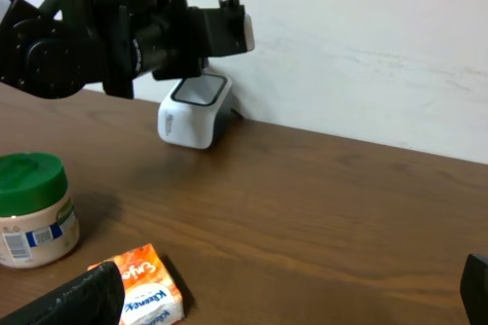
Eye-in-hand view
* **the small jar near x=17, y=190 separation from fingertips:** 256 millimeters
